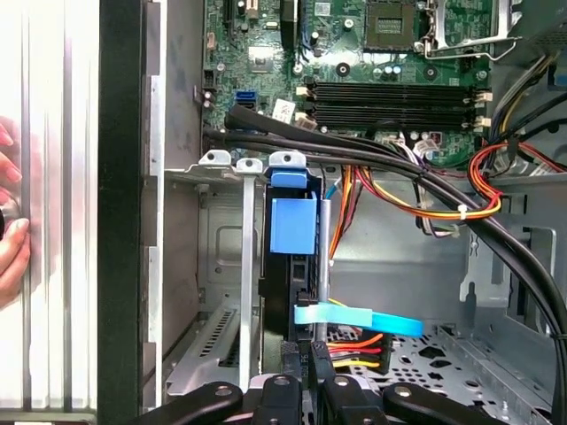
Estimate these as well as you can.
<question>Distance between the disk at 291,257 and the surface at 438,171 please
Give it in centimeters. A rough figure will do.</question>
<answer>19 centimeters</answer>
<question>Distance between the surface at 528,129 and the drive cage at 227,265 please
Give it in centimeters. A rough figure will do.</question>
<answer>30 centimeters</answer>
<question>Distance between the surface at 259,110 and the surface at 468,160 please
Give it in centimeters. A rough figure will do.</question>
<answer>18 centimeters</answer>
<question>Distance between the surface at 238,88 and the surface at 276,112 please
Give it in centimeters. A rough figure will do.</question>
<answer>8 centimeters</answer>
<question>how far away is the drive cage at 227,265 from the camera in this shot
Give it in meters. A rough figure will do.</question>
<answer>0.32 meters</answer>
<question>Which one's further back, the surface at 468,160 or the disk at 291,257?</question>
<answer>the surface at 468,160</answer>
